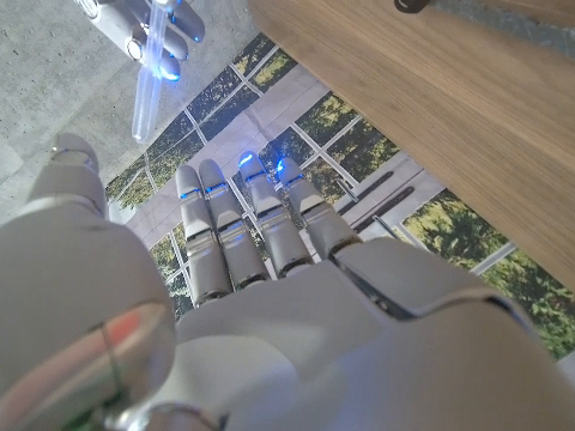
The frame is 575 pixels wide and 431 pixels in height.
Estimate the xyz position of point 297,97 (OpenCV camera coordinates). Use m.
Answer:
(0.020, -0.272, 0.691)

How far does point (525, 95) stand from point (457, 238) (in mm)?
219

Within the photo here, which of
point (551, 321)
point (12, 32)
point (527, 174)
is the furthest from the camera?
point (12, 32)

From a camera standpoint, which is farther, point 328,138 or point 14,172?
point 14,172

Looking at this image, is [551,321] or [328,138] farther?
[328,138]

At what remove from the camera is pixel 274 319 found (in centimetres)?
6.4

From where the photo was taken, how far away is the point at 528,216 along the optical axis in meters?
0.372

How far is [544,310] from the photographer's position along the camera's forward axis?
39.3 centimetres

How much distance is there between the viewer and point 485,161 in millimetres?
376

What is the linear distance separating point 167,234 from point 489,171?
631 millimetres

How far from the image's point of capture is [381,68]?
43.9 centimetres

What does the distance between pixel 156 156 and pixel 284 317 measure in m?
0.889

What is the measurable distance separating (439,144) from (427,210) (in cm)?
10.0

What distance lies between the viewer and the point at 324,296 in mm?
69

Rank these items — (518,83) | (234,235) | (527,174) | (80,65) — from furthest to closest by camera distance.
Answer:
(80,65), (527,174), (518,83), (234,235)

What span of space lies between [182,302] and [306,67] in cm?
59.6

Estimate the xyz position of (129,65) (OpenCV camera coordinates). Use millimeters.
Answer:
(-450, -394, 712)

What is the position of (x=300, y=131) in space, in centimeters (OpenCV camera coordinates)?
(2.4, -18.1, 64.4)

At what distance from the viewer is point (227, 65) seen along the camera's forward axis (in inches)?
34.16

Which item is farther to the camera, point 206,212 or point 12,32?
point 12,32

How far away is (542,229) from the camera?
367mm

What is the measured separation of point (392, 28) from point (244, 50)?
618 mm

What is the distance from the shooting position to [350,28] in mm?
445
